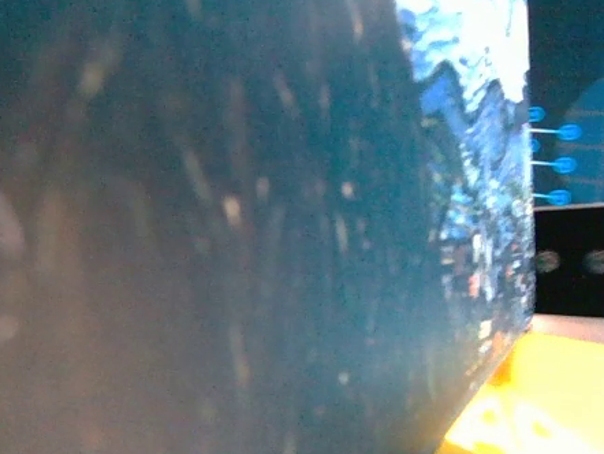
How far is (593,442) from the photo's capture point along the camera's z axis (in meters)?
0.116

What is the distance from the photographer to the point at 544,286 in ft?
0.673

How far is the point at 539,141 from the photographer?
2.062ft

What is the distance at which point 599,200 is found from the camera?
1.977ft

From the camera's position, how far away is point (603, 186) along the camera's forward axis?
1.976ft

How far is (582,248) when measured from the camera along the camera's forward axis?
204 millimetres

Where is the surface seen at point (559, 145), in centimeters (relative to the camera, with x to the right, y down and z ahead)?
(28.7, -9.2, 62.0)

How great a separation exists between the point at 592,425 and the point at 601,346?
0.019 m

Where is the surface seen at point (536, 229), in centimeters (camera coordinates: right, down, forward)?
(9.0, 0.1, 21.4)

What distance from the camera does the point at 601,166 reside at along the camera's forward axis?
604 millimetres

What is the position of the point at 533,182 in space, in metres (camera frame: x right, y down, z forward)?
(0.262, -0.051, 0.628)

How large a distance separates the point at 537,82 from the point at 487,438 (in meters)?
0.594

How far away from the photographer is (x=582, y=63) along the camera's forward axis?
0.616m

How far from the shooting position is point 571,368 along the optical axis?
123 mm
